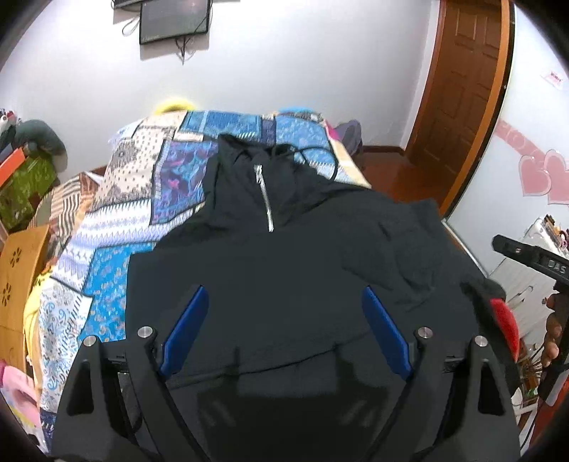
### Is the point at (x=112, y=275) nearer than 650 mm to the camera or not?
yes

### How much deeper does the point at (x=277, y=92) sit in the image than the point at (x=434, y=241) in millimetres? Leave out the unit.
966

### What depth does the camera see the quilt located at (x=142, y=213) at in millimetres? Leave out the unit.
410

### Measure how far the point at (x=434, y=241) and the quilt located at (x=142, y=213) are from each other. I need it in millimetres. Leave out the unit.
571

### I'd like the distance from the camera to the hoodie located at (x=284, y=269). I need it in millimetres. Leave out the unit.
288

